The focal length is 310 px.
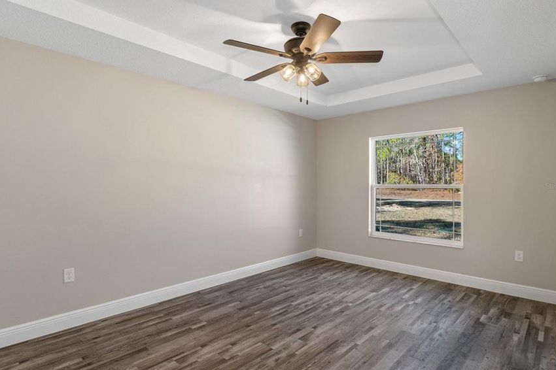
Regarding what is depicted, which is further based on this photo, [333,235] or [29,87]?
[333,235]

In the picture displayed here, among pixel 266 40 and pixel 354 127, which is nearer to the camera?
pixel 266 40

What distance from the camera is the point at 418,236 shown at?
4385 millimetres

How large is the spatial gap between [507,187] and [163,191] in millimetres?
3886

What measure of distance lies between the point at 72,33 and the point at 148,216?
1.76 meters

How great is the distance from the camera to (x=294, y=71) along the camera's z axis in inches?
103

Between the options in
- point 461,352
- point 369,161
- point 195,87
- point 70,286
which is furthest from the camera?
point 369,161

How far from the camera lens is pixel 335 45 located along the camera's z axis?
290cm

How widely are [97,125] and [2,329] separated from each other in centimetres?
181

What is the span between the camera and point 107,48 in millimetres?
2678

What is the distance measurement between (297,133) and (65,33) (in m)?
3.32

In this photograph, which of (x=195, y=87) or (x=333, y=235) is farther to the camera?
(x=333, y=235)

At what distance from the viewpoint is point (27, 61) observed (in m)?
2.60

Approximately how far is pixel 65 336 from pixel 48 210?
41.6 inches

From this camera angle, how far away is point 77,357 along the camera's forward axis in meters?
2.32

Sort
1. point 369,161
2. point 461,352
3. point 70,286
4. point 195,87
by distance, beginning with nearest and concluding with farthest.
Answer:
point 461,352 → point 70,286 → point 195,87 → point 369,161

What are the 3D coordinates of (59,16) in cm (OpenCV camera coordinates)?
(-152, -118, 222)

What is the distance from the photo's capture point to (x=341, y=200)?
513cm

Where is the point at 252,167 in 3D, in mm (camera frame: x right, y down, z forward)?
(-349, -251, 4394)

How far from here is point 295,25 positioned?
247 centimetres

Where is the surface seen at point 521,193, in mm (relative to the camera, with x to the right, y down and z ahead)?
(2719, 99, 3450)

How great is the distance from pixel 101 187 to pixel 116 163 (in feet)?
0.92

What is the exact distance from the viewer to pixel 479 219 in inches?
148
